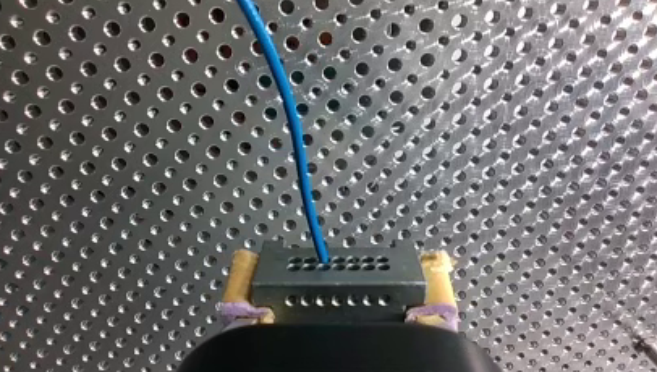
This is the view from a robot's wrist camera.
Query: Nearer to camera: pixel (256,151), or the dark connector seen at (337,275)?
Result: the dark connector seen at (337,275)
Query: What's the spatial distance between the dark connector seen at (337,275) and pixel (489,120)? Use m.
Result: That's roughly 0.24 m.
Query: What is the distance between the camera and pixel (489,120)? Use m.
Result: I'd estimate 0.31 m.
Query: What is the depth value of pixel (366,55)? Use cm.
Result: Around 29 cm.
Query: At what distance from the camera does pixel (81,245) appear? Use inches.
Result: Its depth is about 13 in.
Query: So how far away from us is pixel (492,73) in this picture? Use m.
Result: The camera is 0.30 m from pixel (492,73).
